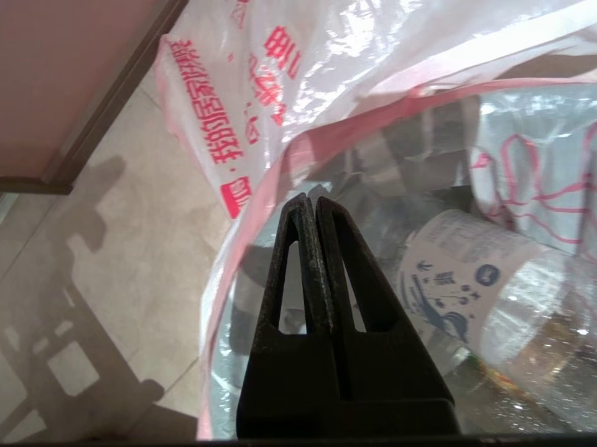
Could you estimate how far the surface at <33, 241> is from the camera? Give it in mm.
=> 587 mm
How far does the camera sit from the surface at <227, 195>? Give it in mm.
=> 354 mm
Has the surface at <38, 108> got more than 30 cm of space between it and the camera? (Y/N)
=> Y
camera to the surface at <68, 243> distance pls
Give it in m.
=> 0.567 m
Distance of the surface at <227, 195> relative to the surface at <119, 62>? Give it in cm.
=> 24.9 cm
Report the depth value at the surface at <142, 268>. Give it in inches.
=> 20.8 in
